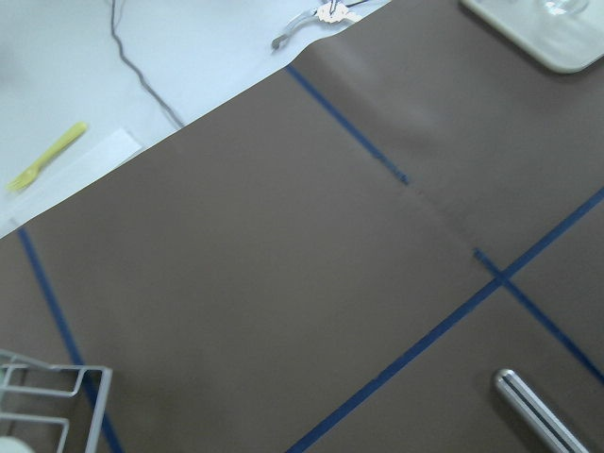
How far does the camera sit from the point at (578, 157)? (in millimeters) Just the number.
516

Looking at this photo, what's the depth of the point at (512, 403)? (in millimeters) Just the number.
404

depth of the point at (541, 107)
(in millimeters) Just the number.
552

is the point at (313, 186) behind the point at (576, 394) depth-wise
yep

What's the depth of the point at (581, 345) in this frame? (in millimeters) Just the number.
424

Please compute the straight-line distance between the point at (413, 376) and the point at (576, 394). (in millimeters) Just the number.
148

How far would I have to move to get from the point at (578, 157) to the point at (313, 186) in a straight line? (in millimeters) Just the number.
314

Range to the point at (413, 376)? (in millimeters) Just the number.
425

